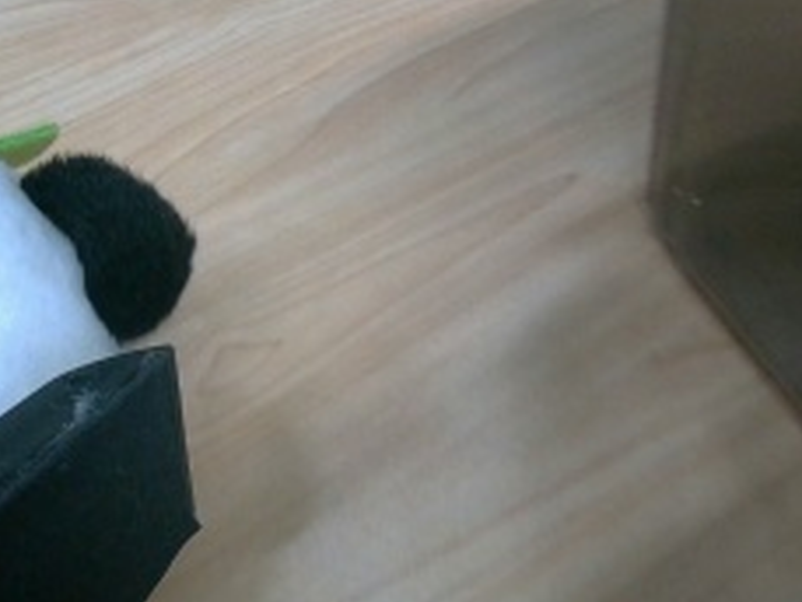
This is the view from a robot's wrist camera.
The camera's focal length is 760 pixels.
**Question:** I need the length of the black ear.
**Answer:** Roughly 0.030 meters.

**Question:** Depth of the black ear from the viewer?
**Answer:** I'd say 0.115 meters.

**Question:** Width of the black ear please.
**Answer:** Looks like 0.016 meters.

